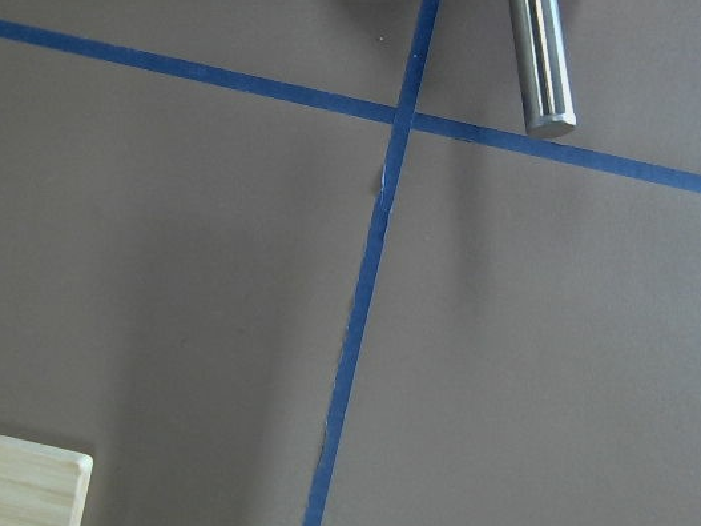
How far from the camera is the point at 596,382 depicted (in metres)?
0.35

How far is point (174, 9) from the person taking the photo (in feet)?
1.17

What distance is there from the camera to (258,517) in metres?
0.35

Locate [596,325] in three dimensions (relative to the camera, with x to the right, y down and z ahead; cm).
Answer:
(14.2, 3.6, 35.4)

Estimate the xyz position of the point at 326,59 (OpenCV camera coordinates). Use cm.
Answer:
(-1.4, -11.8, 35.5)

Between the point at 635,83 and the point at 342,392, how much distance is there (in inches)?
9.73

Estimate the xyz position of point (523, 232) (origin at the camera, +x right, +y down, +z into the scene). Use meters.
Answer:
(0.100, -0.018, 0.354)

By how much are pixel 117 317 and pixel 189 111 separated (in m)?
0.12

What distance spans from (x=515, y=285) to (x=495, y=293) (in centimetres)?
1.2

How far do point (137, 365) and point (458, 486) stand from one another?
196 mm

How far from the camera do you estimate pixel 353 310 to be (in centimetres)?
35.4

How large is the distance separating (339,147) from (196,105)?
86mm

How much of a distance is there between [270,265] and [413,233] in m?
0.08

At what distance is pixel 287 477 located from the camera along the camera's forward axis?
35.4 cm

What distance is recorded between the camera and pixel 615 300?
0.35 m

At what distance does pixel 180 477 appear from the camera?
0.35m

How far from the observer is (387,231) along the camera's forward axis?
0.35 metres

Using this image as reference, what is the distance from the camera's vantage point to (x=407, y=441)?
35.4cm
